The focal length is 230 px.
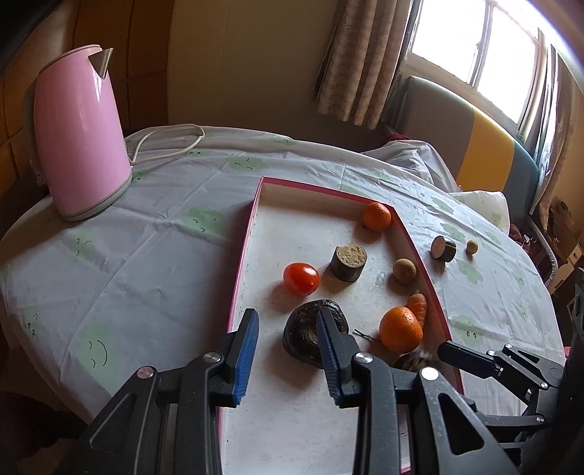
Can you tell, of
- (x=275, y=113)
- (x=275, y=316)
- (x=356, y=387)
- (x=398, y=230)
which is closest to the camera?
(x=356, y=387)

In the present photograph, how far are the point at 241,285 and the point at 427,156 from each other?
0.851m

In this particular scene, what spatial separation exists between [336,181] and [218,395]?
1.167 feet

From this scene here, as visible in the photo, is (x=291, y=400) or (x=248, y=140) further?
(x=248, y=140)

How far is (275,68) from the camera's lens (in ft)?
3.029

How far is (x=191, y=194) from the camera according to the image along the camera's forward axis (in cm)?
26.9

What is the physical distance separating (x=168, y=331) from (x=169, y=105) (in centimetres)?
171.2

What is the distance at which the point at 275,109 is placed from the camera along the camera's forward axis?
1.101m

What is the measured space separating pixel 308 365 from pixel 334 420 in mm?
48

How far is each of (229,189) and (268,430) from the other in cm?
27.3

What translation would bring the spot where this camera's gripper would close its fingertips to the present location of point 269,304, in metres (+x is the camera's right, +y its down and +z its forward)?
(-0.014, 0.006, 0.051)

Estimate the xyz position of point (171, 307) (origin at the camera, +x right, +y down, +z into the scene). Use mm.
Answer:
(-96, 43, 166)

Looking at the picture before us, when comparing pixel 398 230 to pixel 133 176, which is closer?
pixel 398 230

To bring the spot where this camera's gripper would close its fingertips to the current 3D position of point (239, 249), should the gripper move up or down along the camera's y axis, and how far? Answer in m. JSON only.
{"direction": "up", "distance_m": 0.040}

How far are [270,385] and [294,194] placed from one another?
0.217 m

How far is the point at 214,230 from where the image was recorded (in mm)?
231

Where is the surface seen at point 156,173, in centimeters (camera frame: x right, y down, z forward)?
(-20.8, -13.0, 29.8)

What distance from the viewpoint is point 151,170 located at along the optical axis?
30.3cm

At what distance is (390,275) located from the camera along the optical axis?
0.765ft

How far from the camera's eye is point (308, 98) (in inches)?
39.84

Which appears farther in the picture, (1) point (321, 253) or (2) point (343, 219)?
(2) point (343, 219)

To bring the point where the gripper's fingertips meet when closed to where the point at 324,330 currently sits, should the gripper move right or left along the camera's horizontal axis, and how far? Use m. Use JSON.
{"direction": "right", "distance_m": 0.018}

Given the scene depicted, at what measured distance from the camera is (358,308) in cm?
19.6

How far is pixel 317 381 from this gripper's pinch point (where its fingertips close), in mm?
64

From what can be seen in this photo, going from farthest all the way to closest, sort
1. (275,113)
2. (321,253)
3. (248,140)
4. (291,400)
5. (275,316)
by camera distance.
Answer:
(275,113) > (248,140) > (321,253) > (275,316) > (291,400)

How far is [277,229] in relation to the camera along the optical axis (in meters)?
0.246

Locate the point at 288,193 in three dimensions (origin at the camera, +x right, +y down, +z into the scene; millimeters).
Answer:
(2, -77, 275)
